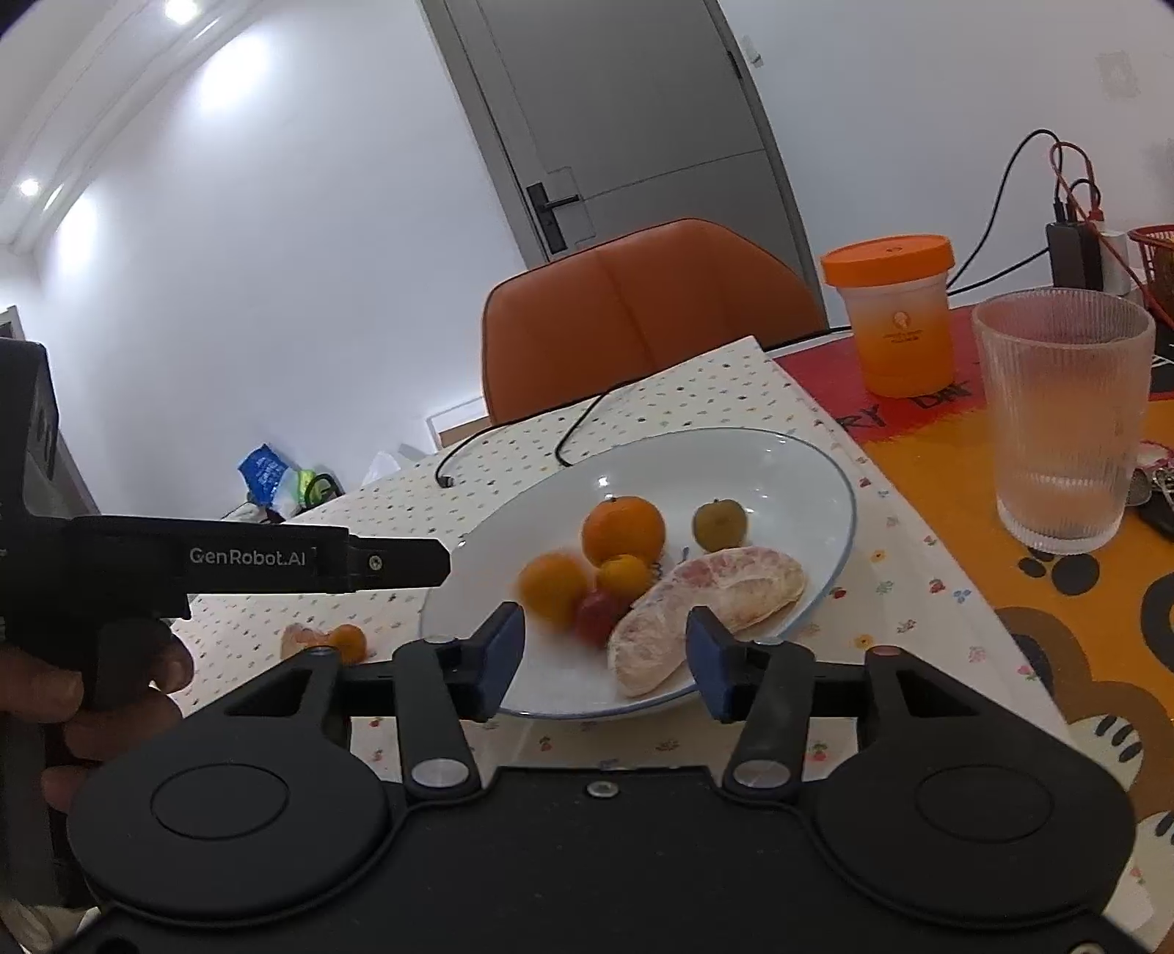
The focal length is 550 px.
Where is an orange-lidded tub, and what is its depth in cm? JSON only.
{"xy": [899, 316], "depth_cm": 32.4}
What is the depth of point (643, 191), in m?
1.527
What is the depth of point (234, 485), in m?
1.961
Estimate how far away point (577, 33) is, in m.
1.291
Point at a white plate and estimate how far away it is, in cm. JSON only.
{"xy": [822, 485], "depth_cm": 23.6}
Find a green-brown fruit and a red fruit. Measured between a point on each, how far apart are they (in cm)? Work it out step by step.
Green-brown fruit: at (721, 523), depth ≈ 25.5 cm
Red fruit: at (599, 617), depth ≈ 23.8 cm
Difference across the image ≈ 7.0 cm
Depth difference = 25.5 - 23.8 = 1.7 cm
Straight-line distance = sqrt(difference across the image^2 + depth difference^2) = sqrt(7.0^2 + 1.7^2) = 7.2 cm
